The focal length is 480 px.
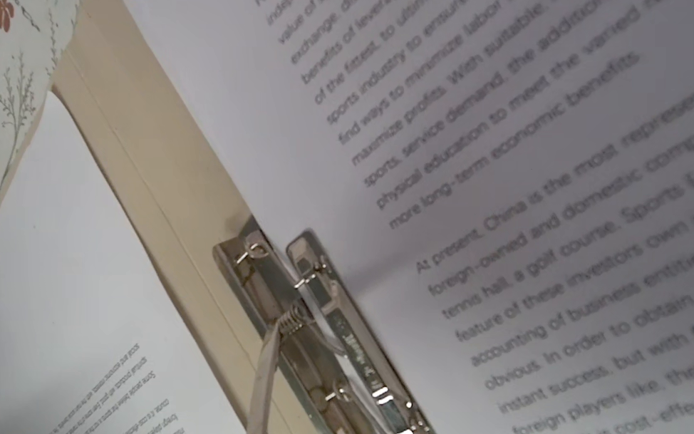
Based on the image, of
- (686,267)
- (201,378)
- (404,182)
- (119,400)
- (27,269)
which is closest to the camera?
(686,267)

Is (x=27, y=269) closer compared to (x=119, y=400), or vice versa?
(x=119, y=400)

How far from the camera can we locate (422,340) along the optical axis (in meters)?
0.134

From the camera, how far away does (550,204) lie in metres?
0.119

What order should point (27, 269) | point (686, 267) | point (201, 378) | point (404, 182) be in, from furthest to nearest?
point (27, 269)
point (201, 378)
point (404, 182)
point (686, 267)

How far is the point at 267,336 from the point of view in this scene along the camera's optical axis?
143 mm

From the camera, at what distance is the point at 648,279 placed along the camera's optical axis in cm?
11.2

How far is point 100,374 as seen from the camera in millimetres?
201

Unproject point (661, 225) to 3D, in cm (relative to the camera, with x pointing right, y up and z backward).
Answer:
(6.2, -0.3, -11.1)

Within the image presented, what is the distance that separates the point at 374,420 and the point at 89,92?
0.523 feet

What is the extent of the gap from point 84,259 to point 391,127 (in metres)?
0.149

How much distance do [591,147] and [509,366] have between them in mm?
51

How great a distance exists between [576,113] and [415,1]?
0.045 metres

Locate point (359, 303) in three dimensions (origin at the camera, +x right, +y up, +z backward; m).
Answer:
(0.003, -0.025, -0.142)

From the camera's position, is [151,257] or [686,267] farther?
[151,257]

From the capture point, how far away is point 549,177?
11.9cm

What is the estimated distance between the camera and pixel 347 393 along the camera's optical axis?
5.72 inches

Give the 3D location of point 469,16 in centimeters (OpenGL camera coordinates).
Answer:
(2.7, 4.2, -12.3)

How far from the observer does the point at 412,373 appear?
0.136m

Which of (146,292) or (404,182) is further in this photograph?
(146,292)

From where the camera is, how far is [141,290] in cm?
18.2

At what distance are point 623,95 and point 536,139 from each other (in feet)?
0.054

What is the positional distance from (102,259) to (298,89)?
115 millimetres
